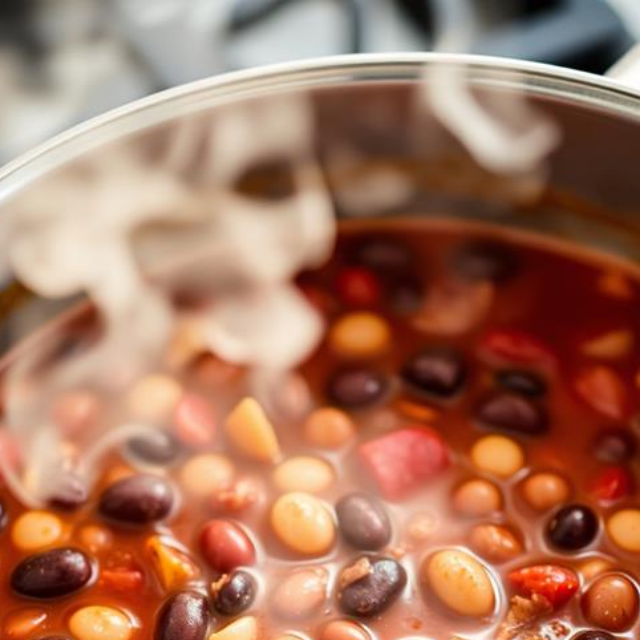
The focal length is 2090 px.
What's the real length of the black bean @ (52, 574), longest dimension, in metres? Format: JSON
Answer: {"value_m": 0.014}
gripper aperture needed for the black bean @ (52, 574), in metres? Format: JSON
Answer: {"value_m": 0.008}
Tell me the distance from the viewpoint to the black bean @ (52, 574). (in metres) Format: JSON
Answer: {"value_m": 0.351}
